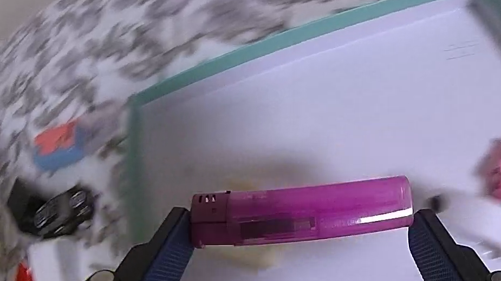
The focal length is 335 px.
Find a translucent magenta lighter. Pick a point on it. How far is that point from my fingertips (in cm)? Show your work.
Where the fingertips would meet: pixel (300, 213), depth: about 12.9 cm
Translucent magenta lighter: pixel (301, 210), depth: about 11.2 cm
Ahead = object depth - fingertip depth = 11.2 - 12.9 = -1.7 cm
Right of the fingertips: about 0.0 cm
Down from the fingertips: about -0.6 cm
Total distance = sqrt(ahead^2 + right^2 + down^2) = sqrt((-1.7)^2 + 0.0^2 + (-0.6)^2) = 1.8 cm
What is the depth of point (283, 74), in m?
0.25
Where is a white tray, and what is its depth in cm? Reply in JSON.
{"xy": [304, 29], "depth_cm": 23.0}
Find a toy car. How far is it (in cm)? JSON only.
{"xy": [65, 210], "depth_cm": 22.0}
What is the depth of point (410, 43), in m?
0.24
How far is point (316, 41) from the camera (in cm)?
24.0
